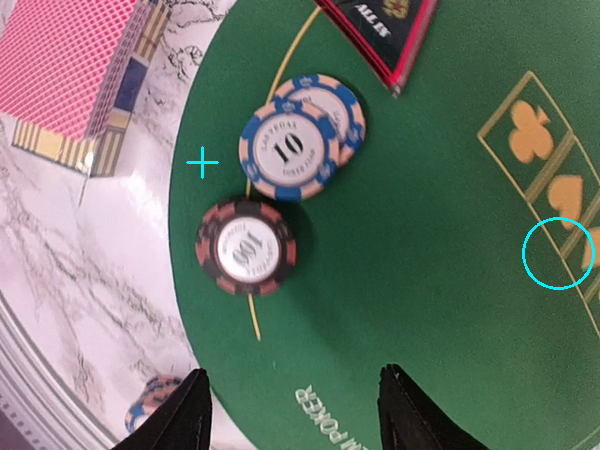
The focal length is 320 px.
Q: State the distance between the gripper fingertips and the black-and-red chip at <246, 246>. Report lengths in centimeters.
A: 6.0
